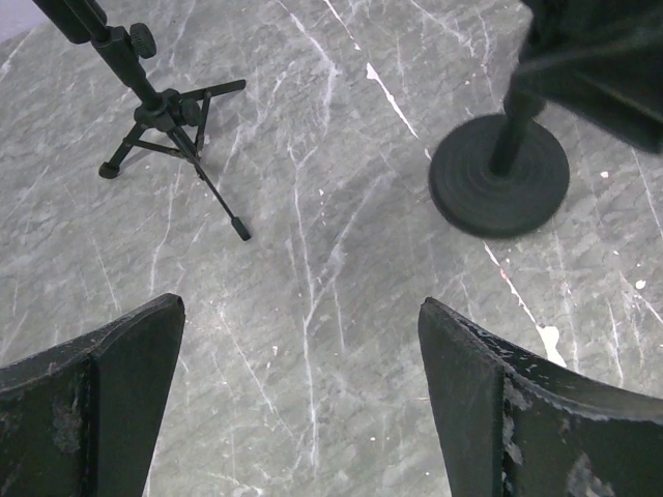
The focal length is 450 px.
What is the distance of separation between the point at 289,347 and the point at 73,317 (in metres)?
0.206

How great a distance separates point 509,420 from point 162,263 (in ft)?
1.235

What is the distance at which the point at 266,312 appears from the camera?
377mm

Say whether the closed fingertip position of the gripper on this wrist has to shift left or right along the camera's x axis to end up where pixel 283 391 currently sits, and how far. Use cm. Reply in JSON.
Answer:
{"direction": "left", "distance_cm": 2.8}

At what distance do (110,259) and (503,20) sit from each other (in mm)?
445

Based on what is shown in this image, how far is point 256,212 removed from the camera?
40.9cm

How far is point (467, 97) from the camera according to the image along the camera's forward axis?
419 millimetres

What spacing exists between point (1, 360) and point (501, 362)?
461 mm

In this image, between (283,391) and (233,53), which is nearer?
(283,391)

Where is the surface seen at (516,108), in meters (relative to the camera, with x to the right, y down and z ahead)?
(0.114, -0.087, 0.280)

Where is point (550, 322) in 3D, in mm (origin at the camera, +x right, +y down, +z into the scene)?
(167, 56, 344)

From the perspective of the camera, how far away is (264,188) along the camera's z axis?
0.416 m

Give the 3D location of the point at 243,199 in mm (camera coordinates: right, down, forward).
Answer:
(-82, -46, 415)

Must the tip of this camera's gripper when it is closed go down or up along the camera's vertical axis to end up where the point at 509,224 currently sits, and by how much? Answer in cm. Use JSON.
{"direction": "up", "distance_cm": 3.8}

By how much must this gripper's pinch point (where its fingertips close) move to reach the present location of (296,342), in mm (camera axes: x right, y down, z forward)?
(-18, 58, 216)

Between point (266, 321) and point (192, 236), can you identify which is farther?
point (192, 236)

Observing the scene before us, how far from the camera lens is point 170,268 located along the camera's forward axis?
40.2cm

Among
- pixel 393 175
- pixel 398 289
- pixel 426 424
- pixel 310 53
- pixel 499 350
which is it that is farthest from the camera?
pixel 310 53

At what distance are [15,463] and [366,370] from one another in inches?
11.85

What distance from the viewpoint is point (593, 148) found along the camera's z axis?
386mm

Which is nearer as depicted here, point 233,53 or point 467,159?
point 467,159

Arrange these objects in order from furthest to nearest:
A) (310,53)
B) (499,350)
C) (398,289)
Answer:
(310,53) → (398,289) → (499,350)

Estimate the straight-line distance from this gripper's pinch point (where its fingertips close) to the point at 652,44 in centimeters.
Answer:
16.7

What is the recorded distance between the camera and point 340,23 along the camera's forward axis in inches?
18.49

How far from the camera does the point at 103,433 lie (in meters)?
0.092

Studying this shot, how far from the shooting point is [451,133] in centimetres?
38.8

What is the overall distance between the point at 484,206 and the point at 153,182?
12.14 inches
